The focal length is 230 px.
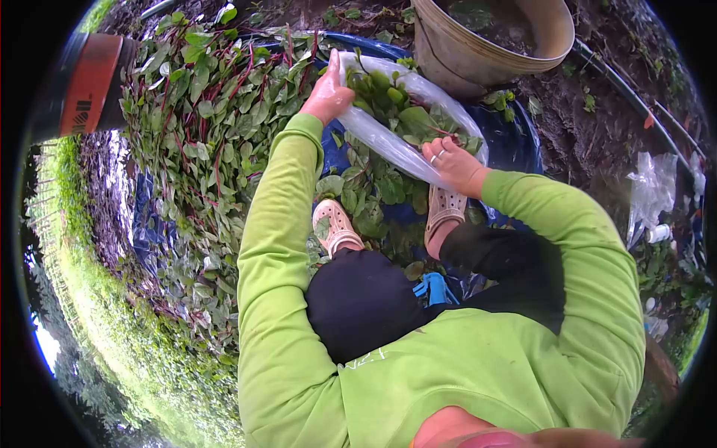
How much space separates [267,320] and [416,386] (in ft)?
0.503

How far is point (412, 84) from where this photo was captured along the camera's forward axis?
432 millimetres

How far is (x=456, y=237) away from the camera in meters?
0.546

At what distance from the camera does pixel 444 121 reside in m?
0.461

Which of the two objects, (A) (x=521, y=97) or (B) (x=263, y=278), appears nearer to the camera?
(B) (x=263, y=278)

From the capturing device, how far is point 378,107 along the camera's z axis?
1.575 feet

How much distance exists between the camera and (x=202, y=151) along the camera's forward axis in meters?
0.461

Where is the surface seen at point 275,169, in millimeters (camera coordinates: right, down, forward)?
(-123, -66, 271)

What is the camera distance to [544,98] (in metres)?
0.517

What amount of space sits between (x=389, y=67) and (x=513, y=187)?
0.363m

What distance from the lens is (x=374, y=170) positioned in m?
0.638

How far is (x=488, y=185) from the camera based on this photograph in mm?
364

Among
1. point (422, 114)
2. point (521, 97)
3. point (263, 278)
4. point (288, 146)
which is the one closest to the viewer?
point (263, 278)

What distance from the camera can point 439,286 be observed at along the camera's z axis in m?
0.661

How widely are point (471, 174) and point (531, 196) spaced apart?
14.1 centimetres

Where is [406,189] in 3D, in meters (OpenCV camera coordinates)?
(0.099, -0.089, 0.640)

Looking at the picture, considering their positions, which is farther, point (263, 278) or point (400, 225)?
point (400, 225)

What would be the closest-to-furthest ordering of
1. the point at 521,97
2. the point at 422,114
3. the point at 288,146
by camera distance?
1. the point at 288,146
2. the point at 422,114
3. the point at 521,97

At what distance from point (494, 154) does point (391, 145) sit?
39.9 centimetres

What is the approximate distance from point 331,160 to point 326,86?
322 mm

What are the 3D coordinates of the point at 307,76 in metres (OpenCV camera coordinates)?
(-0.188, -0.423, 0.555)

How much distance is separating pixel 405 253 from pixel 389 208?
150mm
